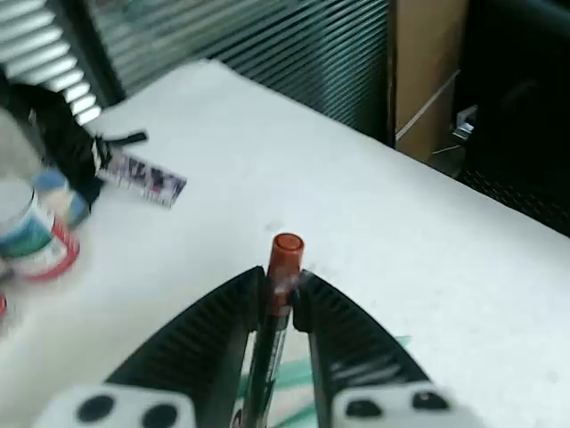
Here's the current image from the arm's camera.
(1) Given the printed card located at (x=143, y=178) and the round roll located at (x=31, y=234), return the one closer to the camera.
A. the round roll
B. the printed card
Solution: A
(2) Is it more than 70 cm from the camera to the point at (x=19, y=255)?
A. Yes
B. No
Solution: B
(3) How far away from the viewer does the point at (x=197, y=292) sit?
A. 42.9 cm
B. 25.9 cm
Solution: A
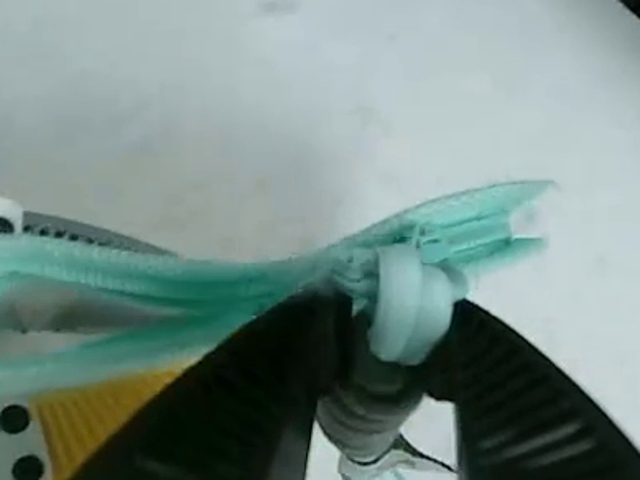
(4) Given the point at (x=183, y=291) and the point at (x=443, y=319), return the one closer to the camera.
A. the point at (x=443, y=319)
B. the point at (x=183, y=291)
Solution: A
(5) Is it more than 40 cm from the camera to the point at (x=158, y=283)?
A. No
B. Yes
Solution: A
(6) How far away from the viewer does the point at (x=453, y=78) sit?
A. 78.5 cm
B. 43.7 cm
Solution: B
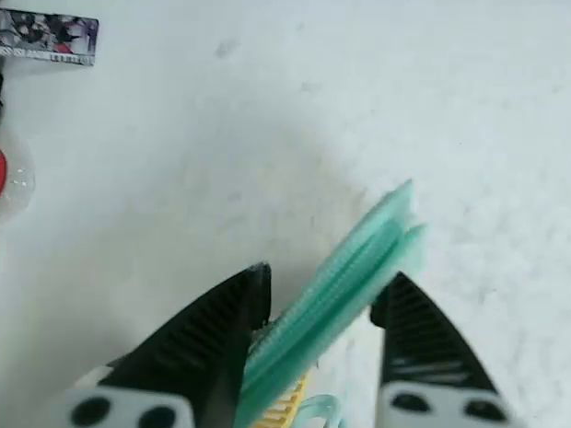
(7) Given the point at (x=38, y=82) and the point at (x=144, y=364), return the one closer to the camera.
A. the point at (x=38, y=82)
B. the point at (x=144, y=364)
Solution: B
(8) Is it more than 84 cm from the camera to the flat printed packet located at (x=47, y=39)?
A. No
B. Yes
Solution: A
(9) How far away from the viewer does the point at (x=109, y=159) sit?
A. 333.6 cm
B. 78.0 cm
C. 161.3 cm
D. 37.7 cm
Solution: D
